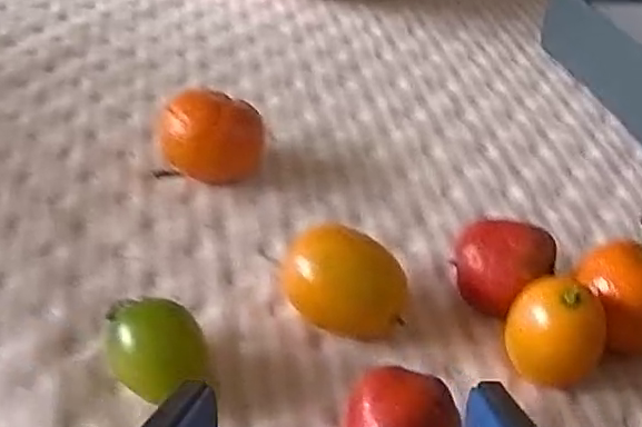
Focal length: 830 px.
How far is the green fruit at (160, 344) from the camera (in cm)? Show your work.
Real size ~ 2.8 cm
Edges: (109, 369), (199, 325)
Size in pixels = sqrt((199 - 109)**2 + (369 - 325)**2) = 100 px
Depth = focal length * real size / size in pixels = 830 * 2.8 / 100 = 23.2 cm
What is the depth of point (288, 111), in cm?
37.1
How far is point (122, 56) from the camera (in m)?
0.397
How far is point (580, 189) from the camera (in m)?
0.346
